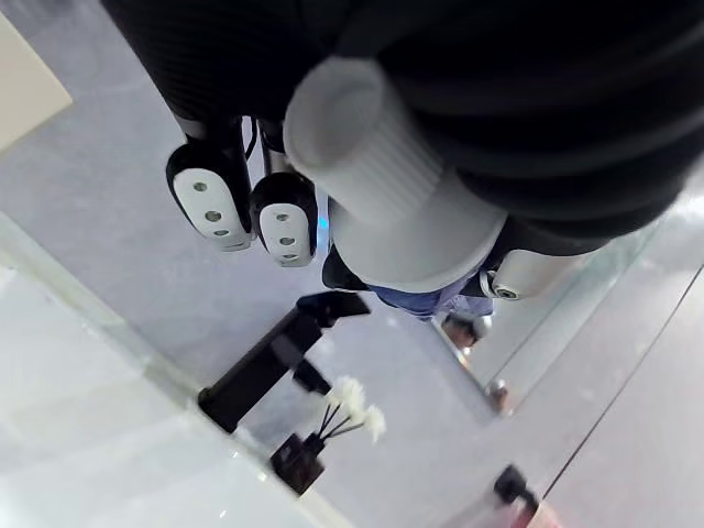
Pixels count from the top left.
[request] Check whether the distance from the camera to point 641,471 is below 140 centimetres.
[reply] yes
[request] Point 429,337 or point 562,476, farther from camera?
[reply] point 562,476
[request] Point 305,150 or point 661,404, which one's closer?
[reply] point 305,150
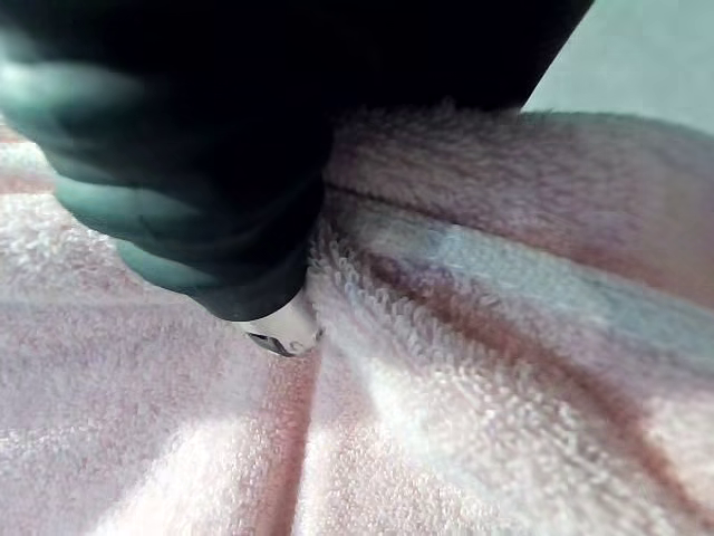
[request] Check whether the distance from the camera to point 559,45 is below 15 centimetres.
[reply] yes
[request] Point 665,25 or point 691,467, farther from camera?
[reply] point 665,25
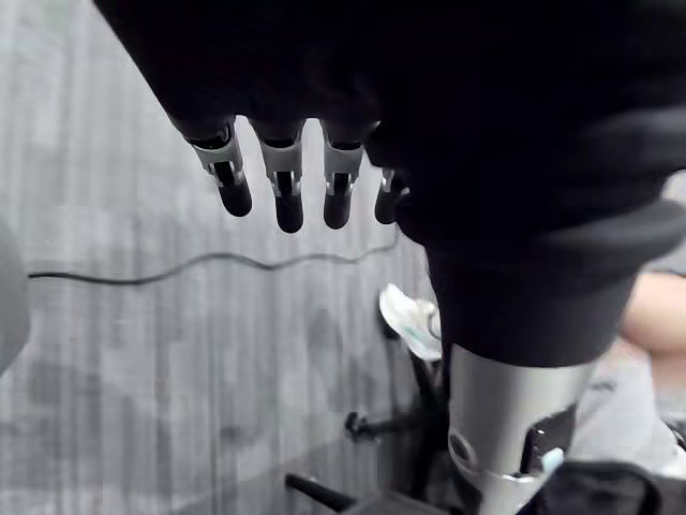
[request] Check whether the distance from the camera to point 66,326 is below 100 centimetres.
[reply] yes
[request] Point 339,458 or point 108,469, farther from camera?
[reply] point 339,458
